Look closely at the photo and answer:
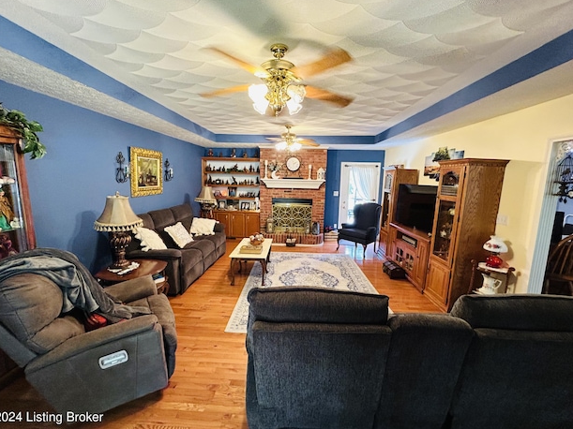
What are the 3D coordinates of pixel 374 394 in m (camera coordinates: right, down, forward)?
(0.48, 0.98, 1.35)

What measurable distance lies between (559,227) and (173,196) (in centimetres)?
604

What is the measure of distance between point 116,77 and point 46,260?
70.9 inches

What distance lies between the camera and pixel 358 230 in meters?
5.32

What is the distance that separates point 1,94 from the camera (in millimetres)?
2060

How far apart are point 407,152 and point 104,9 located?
5.23m

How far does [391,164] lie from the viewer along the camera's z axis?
599 centimetres

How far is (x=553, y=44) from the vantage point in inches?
62.9

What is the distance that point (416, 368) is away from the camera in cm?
130

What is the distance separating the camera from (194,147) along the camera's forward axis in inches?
236

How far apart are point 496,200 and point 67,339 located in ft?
13.5

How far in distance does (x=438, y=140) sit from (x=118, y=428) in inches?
201

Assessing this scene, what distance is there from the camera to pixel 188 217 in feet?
16.8

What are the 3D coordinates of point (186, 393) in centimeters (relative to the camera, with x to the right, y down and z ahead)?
(-76, 135, 185)

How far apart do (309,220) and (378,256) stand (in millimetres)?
1923

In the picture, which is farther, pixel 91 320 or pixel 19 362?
pixel 91 320

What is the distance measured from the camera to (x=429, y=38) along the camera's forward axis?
1626mm

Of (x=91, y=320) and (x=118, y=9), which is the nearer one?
(x=118, y=9)

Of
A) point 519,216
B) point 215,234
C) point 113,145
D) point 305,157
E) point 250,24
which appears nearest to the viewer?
point 250,24

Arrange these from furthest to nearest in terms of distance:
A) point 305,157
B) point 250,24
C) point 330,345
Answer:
point 305,157, point 250,24, point 330,345

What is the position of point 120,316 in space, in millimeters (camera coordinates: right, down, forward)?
(-1241, 759, 1829)

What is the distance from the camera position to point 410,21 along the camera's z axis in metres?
1.45

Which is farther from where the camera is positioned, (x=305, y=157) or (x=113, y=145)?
(x=305, y=157)
